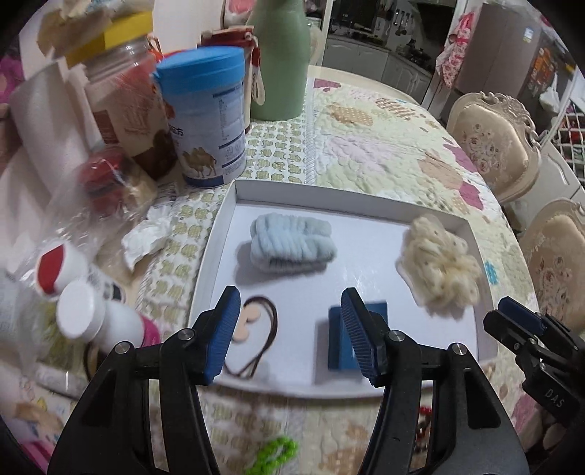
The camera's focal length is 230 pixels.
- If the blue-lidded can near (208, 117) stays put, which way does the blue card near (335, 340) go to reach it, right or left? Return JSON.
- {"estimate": "left"}
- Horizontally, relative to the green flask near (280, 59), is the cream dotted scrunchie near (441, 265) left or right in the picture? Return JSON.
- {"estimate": "right"}
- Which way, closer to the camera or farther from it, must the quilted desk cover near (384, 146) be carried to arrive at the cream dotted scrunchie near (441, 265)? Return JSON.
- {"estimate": "closer"}
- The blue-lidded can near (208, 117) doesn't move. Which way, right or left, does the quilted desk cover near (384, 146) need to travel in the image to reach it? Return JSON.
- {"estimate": "left"}
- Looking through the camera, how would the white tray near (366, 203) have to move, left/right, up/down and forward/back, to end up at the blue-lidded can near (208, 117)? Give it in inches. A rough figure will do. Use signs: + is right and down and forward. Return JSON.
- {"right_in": -7, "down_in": -3, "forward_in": -2}
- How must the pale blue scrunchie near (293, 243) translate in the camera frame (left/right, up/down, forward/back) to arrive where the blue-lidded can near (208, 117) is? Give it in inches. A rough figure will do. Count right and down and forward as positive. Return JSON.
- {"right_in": -3, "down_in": -5, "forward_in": 0}
